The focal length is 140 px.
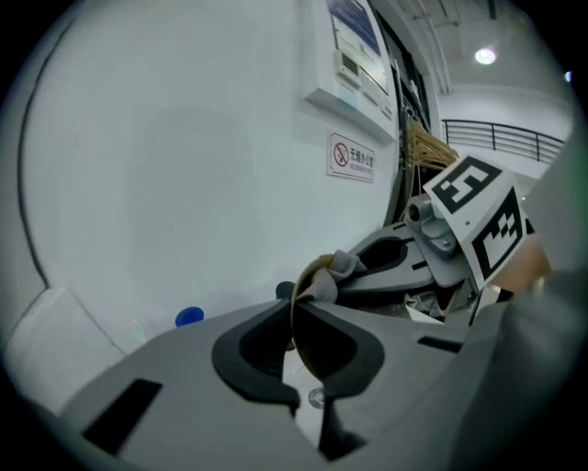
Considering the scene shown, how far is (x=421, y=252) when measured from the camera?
0.096 m

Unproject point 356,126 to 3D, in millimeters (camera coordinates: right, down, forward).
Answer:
(196, -337, 348)

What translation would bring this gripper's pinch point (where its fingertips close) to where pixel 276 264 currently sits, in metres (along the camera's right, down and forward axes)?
(-0.048, 0.017, 0.203)

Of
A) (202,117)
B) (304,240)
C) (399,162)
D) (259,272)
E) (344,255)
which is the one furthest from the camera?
(399,162)

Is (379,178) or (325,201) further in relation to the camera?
(379,178)

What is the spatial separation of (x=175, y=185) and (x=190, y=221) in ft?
0.205

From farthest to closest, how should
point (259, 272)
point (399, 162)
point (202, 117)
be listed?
1. point (399, 162)
2. point (259, 272)
3. point (202, 117)

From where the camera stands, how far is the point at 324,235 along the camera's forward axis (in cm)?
37.9

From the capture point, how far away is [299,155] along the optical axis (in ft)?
0.917

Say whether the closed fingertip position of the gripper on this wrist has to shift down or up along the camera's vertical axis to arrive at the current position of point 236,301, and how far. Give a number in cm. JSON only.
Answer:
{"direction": "down", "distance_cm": 9.6}

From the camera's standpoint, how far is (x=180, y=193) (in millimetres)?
179

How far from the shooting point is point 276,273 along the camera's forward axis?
318 millimetres

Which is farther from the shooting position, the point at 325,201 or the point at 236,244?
the point at 325,201

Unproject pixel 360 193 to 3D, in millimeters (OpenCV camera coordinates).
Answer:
(226, -136, 430)

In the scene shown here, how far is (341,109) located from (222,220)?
15.54 inches

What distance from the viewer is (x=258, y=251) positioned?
0.925 ft

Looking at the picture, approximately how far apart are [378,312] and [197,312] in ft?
0.675

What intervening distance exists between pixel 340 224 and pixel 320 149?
0.219m

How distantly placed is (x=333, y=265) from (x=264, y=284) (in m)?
0.223

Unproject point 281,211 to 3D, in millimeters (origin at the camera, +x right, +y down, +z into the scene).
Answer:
(-25, -49, 290)

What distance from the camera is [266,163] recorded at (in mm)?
246

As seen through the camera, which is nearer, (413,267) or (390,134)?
(413,267)

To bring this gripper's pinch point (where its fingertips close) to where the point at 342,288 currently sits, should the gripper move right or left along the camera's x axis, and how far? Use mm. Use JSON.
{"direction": "right", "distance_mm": 40}

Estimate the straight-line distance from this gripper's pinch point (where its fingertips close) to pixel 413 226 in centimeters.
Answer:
12.7

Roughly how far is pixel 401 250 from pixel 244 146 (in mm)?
276

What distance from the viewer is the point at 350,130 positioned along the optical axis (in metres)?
0.340

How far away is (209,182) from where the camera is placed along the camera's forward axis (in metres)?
0.201
